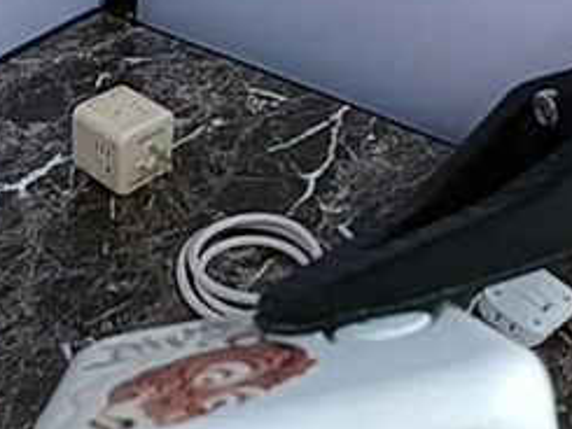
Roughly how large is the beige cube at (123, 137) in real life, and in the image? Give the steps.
Actual size ≈ 8.2 cm
Endpoints: (123, 87), (123, 194)
Size in the image = 194 - 87 = 107 px
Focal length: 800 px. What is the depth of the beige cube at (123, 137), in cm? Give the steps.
Distance from the camera = focal length · actual size / size in the image = 800 · 8.2 / 107 = 61.3 cm
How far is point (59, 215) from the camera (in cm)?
56.0
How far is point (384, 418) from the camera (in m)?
0.073
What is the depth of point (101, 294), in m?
0.506
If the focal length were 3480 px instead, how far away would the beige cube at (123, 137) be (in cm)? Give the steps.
Distance from the camera = focal length · actual size / size in the image = 3480 · 8.2 / 107 = 266.7 cm
